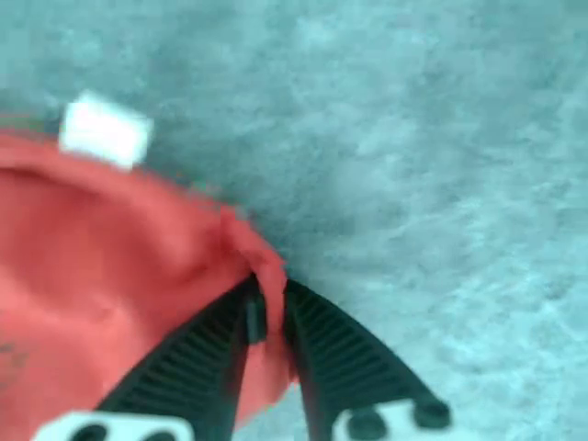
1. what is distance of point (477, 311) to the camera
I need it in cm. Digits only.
13.0
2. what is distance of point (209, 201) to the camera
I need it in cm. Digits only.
11.3
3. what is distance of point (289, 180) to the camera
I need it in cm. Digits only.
11.2
